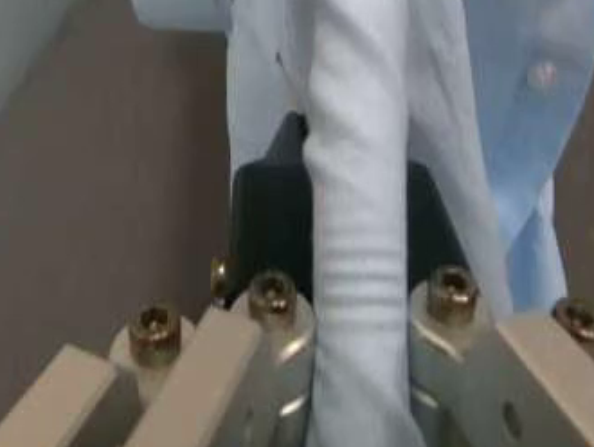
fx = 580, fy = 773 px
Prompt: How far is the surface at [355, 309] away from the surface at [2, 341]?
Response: 48.0cm.

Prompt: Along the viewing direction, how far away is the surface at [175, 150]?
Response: 58.7cm.

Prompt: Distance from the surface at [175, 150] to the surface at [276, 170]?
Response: 48.7cm.

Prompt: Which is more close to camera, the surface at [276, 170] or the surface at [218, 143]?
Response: The surface at [276, 170].

